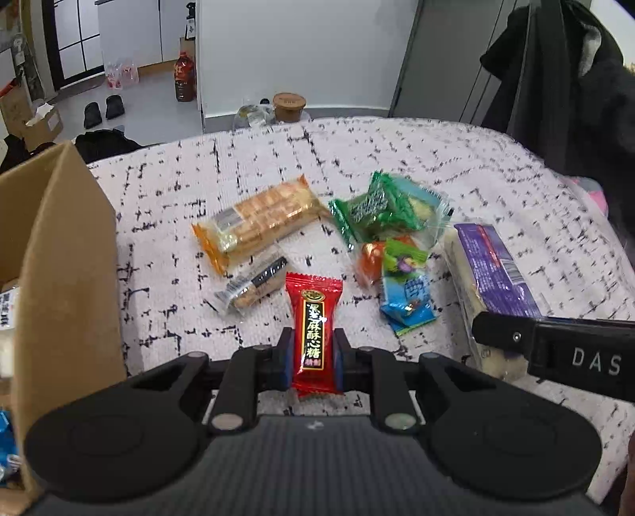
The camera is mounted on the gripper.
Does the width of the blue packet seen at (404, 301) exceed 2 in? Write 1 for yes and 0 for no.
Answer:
0
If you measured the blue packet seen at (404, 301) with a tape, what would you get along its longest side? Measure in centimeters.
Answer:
Estimated 5 cm.
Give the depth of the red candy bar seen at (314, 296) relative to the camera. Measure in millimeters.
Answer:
I'd say 157 mm.
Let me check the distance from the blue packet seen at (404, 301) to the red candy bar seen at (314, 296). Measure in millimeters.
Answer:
~66 mm
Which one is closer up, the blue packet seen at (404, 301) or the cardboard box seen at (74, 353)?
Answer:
The cardboard box is nearer.
